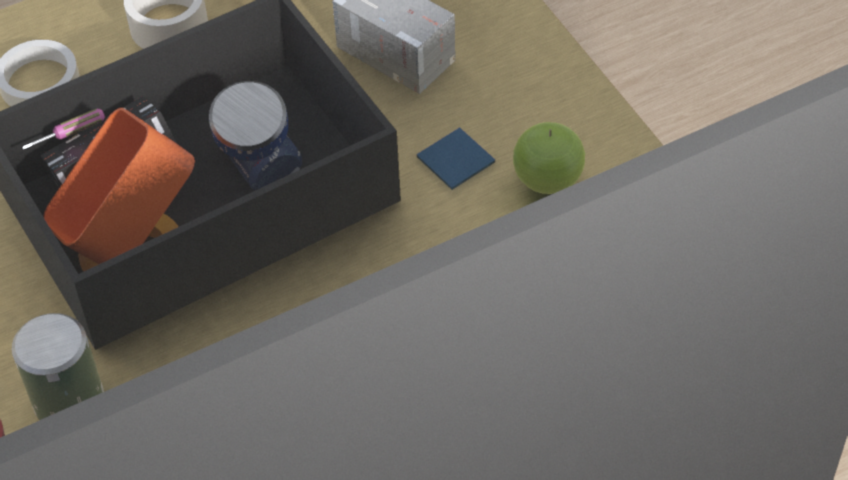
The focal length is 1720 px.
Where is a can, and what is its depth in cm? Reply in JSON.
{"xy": [55, 363], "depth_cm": 168.6}
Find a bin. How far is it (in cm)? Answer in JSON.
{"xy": [129, 194], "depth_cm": 177.9}
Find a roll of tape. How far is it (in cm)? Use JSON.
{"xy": [30, 55], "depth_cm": 208.4}
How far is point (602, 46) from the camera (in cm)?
334.9
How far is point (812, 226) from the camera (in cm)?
148.6
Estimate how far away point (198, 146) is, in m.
1.997
